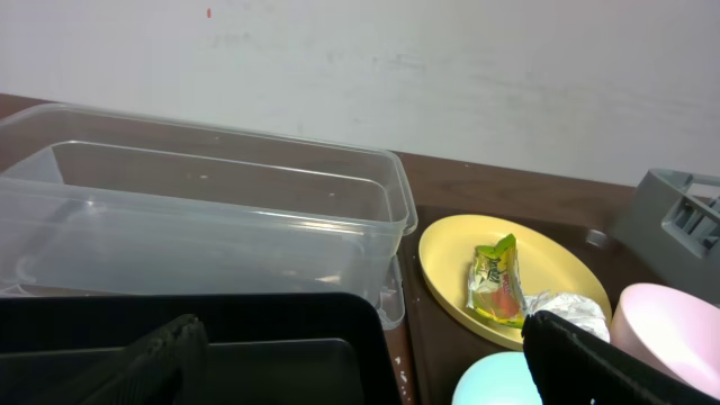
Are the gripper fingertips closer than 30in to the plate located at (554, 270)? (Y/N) Y
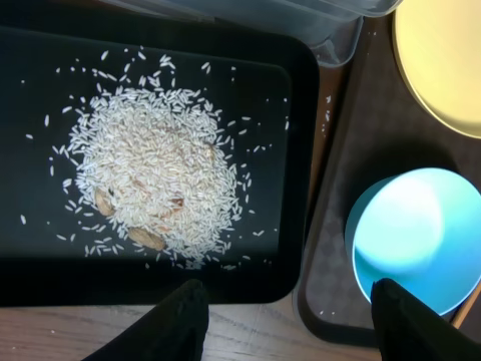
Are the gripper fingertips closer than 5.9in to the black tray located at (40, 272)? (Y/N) N
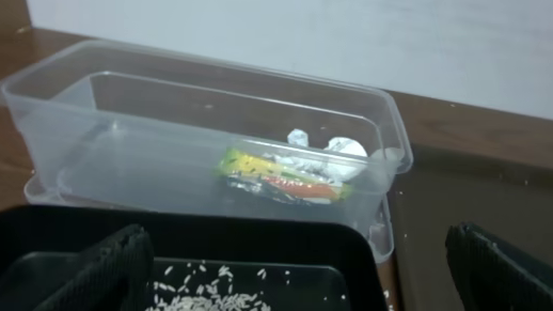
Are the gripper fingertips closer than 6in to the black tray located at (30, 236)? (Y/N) N
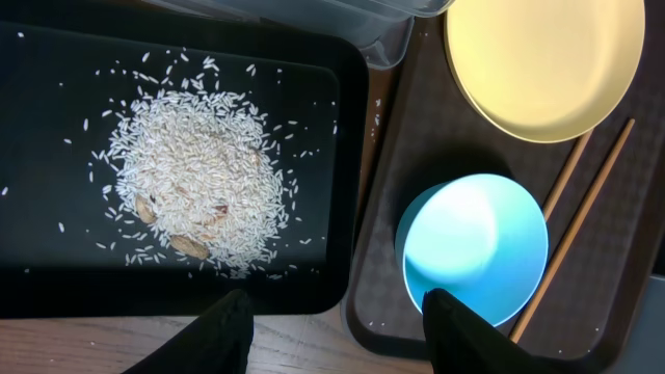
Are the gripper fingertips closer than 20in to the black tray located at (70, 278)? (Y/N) Y
